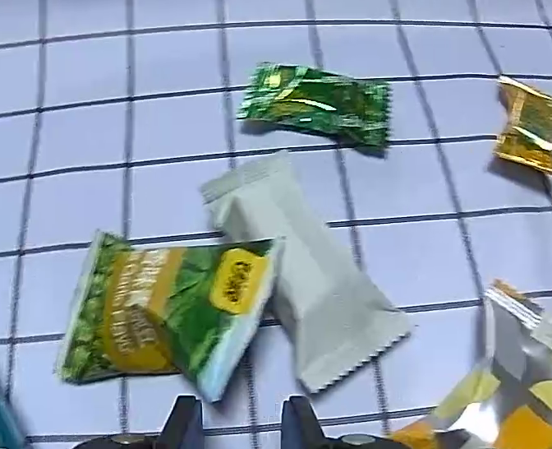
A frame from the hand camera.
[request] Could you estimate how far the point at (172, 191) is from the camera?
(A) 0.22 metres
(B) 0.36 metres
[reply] (A) 0.22 metres
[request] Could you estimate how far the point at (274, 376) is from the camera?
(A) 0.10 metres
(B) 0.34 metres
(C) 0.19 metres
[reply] (C) 0.19 metres
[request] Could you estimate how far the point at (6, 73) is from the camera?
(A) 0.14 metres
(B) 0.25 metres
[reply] (B) 0.25 metres
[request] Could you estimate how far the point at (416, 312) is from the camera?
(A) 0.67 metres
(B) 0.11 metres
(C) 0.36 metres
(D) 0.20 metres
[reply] (D) 0.20 metres
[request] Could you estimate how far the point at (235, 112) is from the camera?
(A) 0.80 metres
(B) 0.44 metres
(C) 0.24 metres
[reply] (C) 0.24 metres
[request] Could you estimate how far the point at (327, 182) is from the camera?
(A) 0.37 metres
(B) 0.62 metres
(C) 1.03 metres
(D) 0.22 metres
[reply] (D) 0.22 metres
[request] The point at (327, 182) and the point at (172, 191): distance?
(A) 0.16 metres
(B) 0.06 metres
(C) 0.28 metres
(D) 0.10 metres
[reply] (B) 0.06 metres
